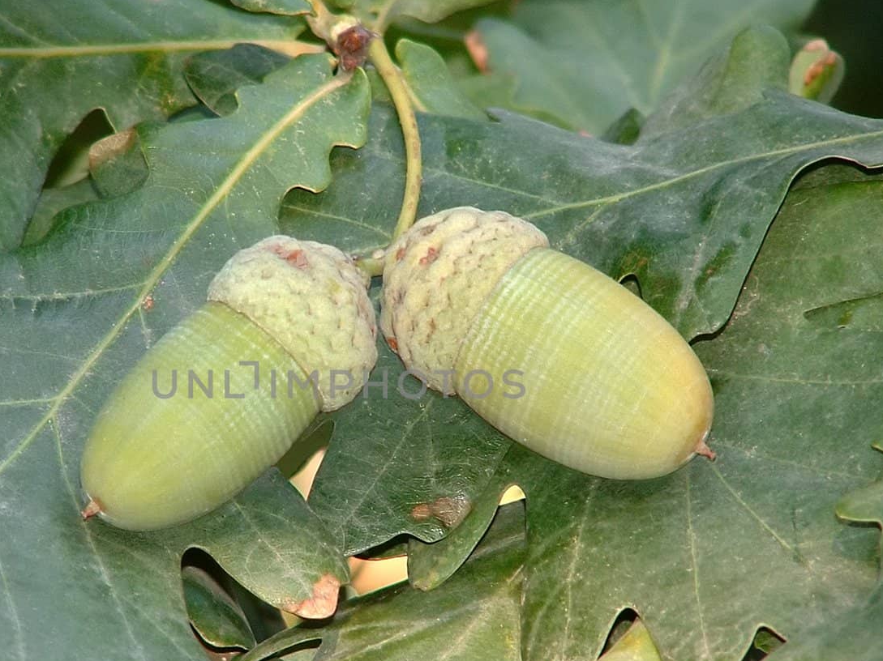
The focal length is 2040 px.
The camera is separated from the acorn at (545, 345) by 17 cm.
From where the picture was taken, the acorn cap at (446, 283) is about 17 cm away.
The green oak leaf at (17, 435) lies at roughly 18 cm from the camera.
